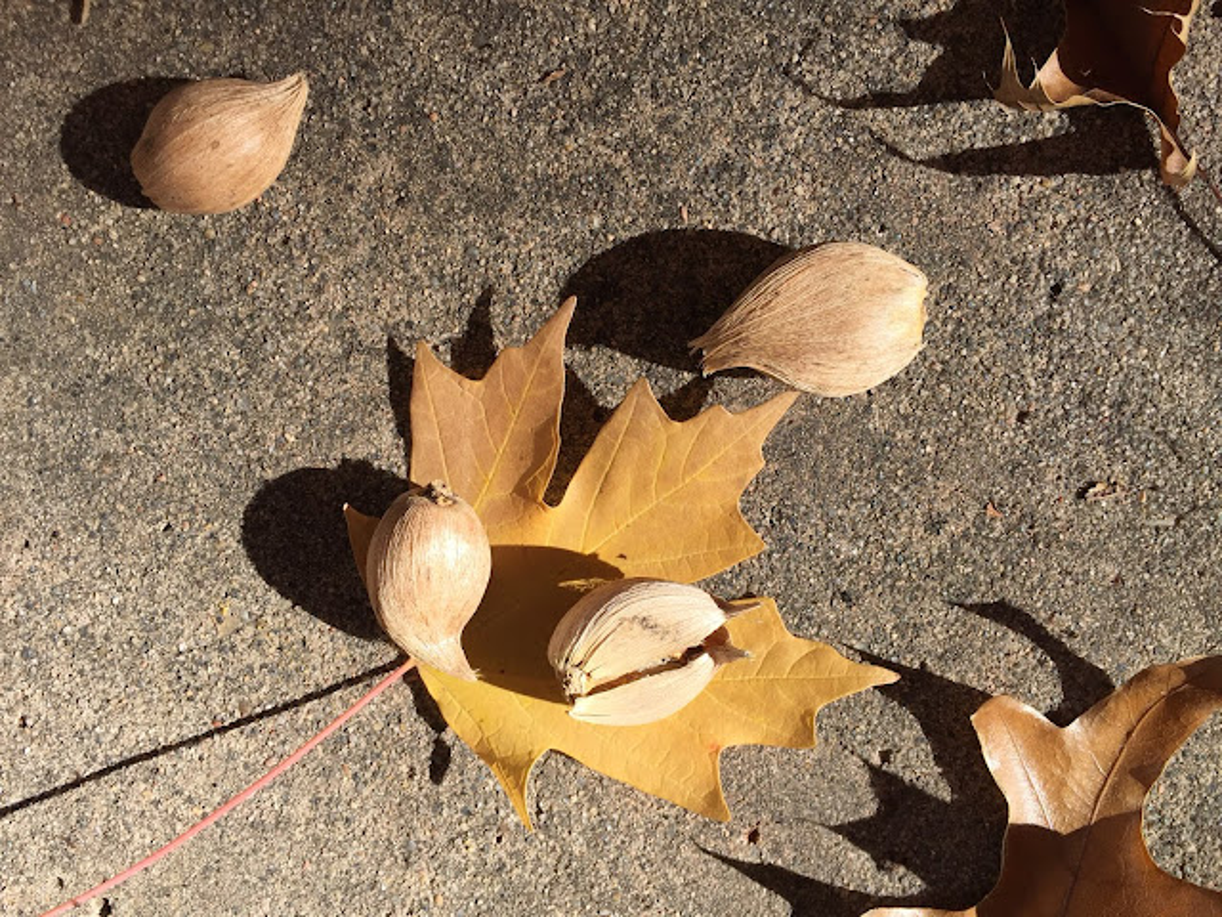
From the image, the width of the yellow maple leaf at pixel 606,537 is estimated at 10.2 cm.
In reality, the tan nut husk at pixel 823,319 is 2.7 cm wide.
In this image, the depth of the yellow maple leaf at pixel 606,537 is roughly 27.4 cm.
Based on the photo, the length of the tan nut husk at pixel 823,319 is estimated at 4.2 cm.
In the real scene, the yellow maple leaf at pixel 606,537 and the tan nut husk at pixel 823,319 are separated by 5.5 cm, point to point.
